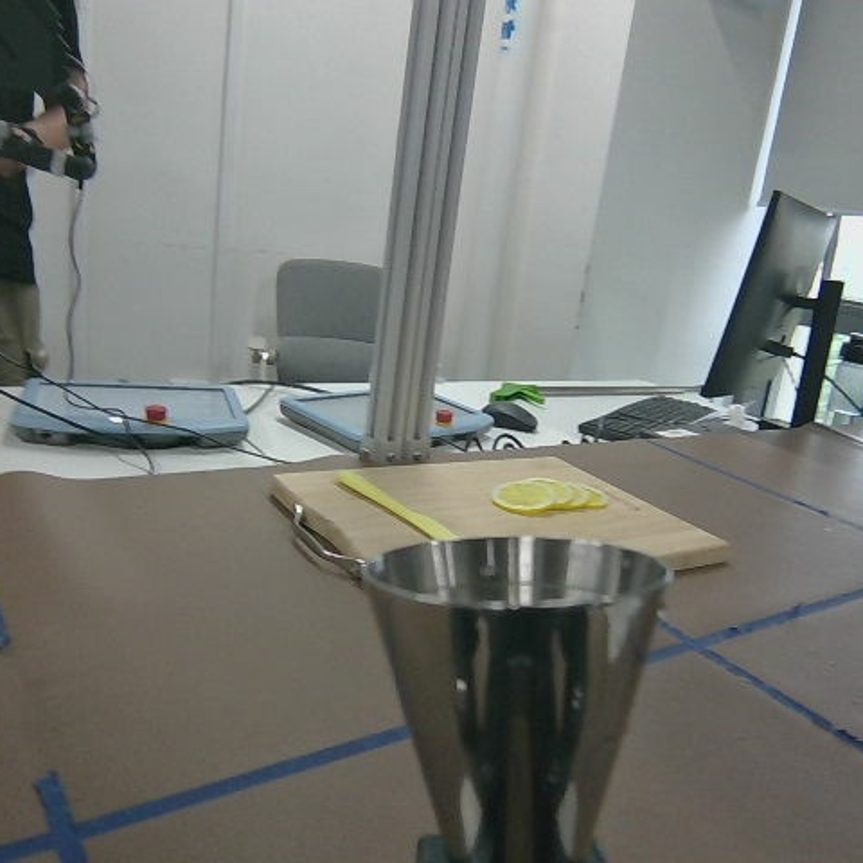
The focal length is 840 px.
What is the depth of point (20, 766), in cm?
35.4
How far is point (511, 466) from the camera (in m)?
0.821
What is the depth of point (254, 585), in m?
0.534
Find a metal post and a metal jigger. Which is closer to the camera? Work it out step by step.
Metal post: pixel (407, 331), depth: about 75.8 cm
Metal jigger: pixel (515, 637), depth: about 18.0 cm
Depths: 18.0 < 75.8
Closer to the camera: metal jigger
